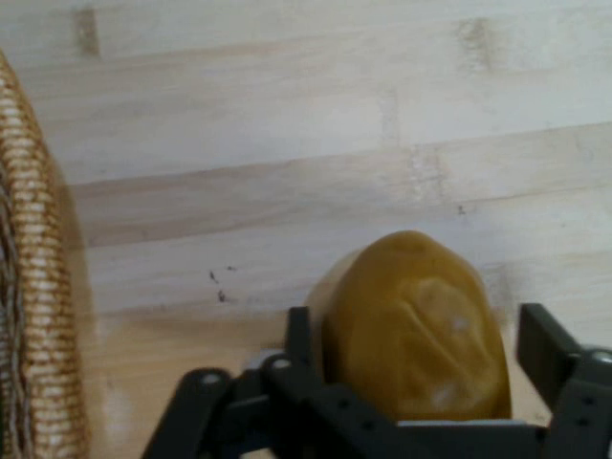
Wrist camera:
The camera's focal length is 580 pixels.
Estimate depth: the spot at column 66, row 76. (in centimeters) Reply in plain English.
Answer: Relative to the camera, the spot at column 66, row 76 sits at a depth of 22.3 centimeters.
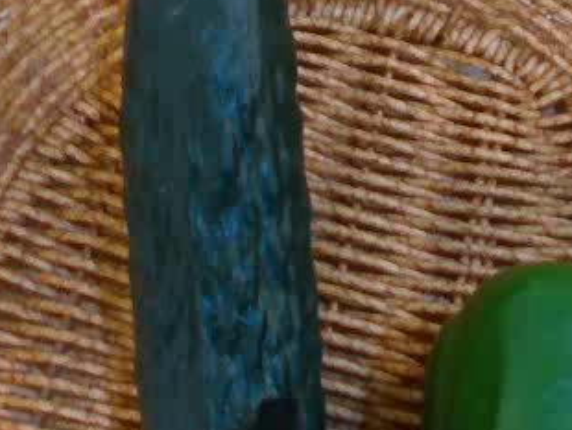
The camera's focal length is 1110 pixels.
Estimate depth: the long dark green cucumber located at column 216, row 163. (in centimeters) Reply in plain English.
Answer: Relative to the camera, the long dark green cucumber located at column 216, row 163 sits at a depth of 19.9 centimeters.
